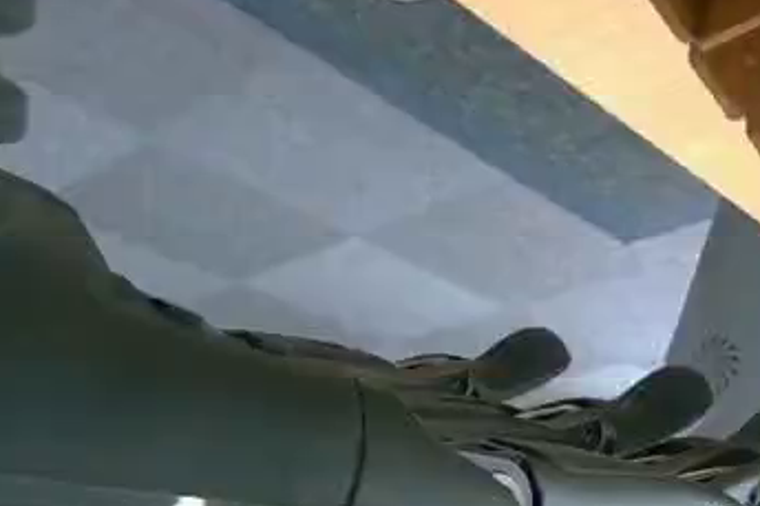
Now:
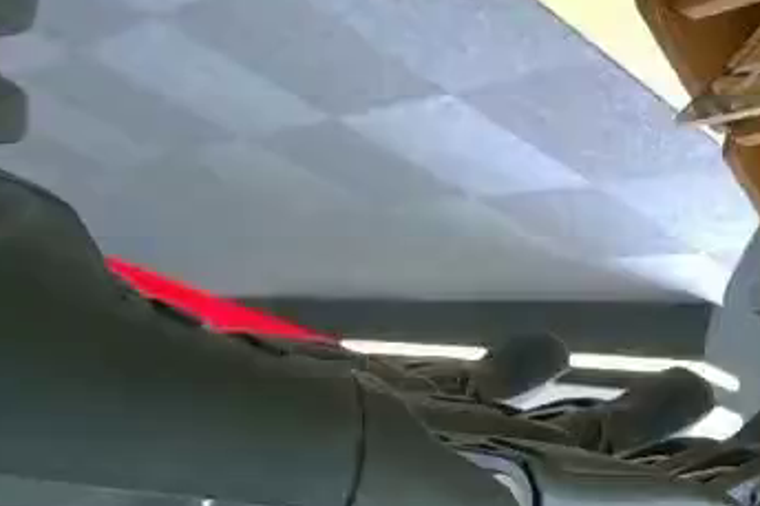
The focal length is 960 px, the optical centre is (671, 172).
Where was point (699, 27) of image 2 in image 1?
out of view
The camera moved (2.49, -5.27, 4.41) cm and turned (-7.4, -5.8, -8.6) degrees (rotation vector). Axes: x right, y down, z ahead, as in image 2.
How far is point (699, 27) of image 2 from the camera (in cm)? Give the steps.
Match in image 1: out of view, so can't triangulate
Estimated depth ≈ 18.1 cm
